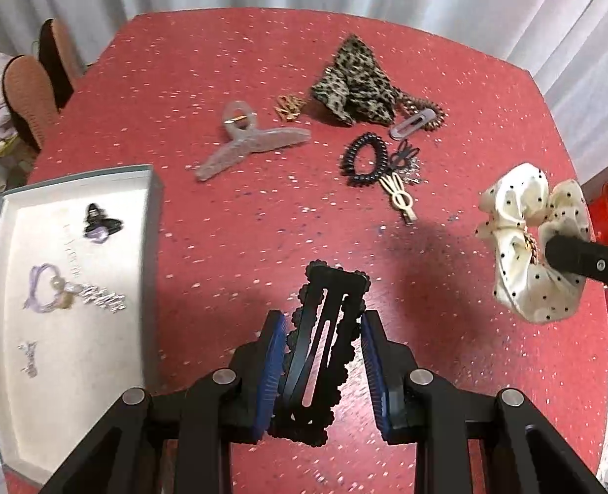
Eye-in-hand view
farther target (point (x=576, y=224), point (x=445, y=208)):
Point (x=445, y=208).
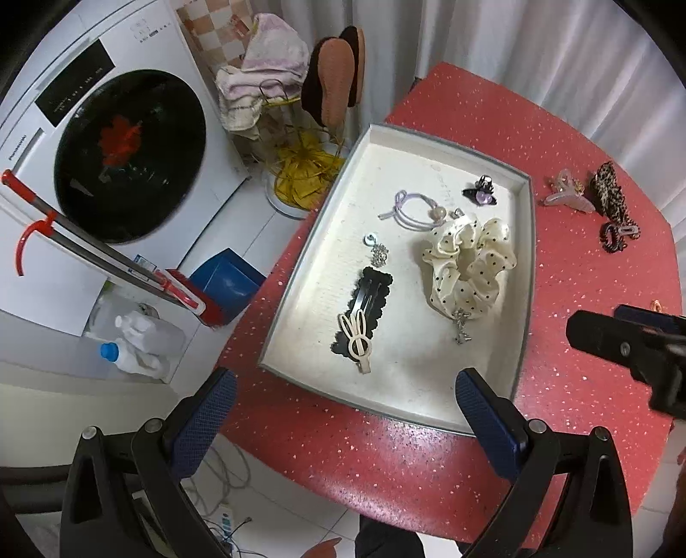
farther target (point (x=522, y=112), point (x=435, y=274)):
Point (x=522, y=112).
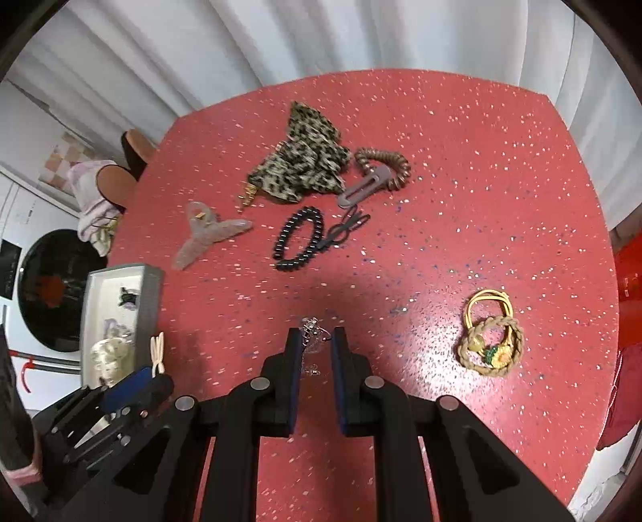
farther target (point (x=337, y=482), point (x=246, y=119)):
Point (x=246, y=119).
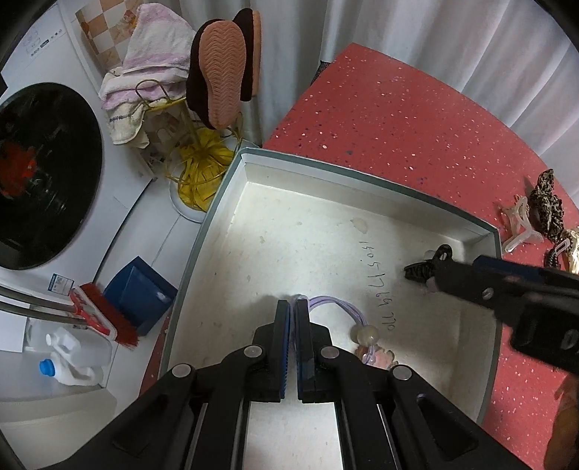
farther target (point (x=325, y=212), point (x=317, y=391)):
Point (x=325, y=212).
